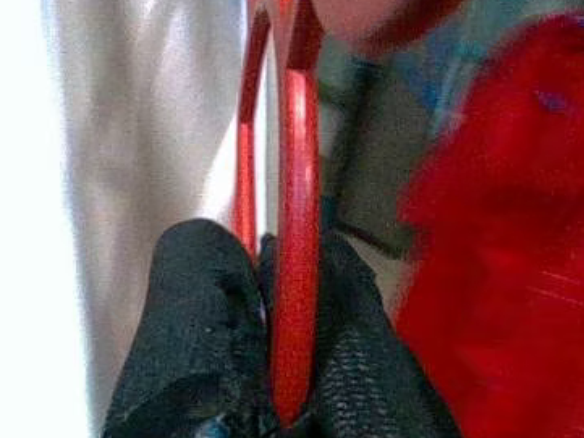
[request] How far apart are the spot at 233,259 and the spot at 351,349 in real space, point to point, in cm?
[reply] 1.9 cm.
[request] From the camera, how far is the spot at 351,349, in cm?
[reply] 6.7 cm.
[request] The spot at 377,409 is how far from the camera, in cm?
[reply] 6.2 cm.
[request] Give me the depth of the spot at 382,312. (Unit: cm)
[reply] 7.5 cm.
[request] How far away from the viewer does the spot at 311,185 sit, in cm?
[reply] 6.9 cm.
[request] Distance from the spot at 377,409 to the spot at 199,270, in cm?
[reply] 2.4 cm.
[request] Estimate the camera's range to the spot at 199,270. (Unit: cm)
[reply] 7.4 cm.
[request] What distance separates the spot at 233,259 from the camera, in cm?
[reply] 7.8 cm.
